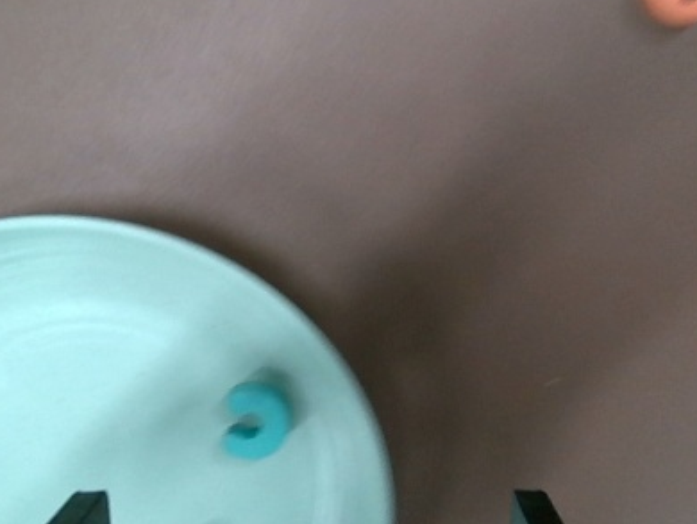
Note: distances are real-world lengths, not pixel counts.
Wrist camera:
Straight-line distance, the point at column 545, row 20 to the point at column 134, row 428: 19.1 centimeters.
The point at column 545, row 20 lies at roughly 22.1 centimeters from the camera.
A string stretched from the point at column 381, row 426 to the point at column 95, row 235 would measure 11.5 centimeters.
From the viewpoint of this photo, the point at column 59, row 8 is 21.2 centimeters away.
Along the viewing axis, the point at column 134, row 428 lies beyond the point at column 95, row 235 by 3.1 centimeters.
In this image, the depth of the point at column 449, row 288 is roughly 23.6 centimeters.
In the real scene, the point at column 59, row 8 and the point at column 77, row 328 are separated by 10.1 centimeters, point to point.
